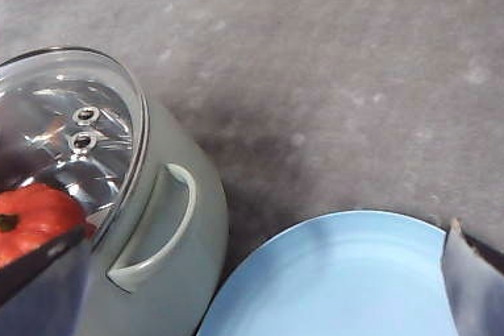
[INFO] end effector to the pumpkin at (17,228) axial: 22.2cm.
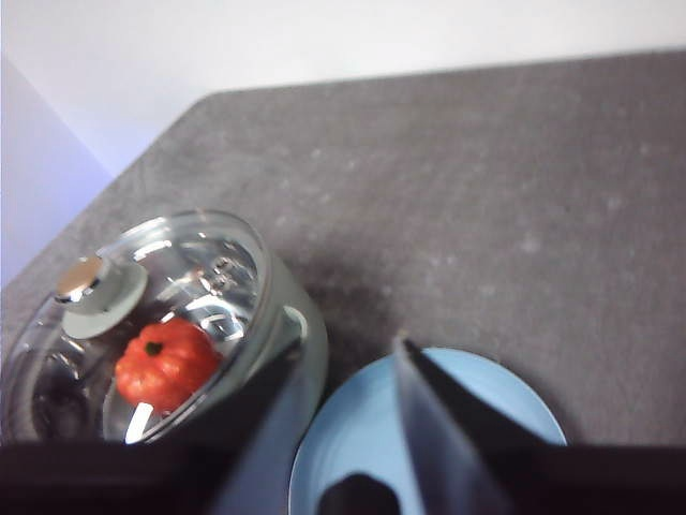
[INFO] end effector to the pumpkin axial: 21.5cm.
